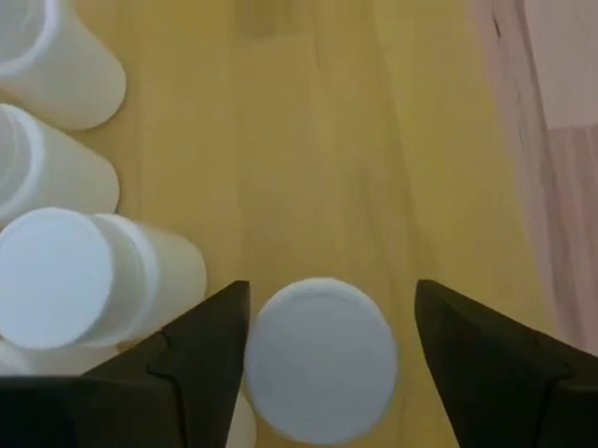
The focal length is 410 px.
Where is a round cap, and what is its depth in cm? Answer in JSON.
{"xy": [320, 356], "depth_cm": 9.3}
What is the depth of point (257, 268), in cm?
16.9
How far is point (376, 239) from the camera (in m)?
0.167
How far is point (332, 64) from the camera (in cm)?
18.0
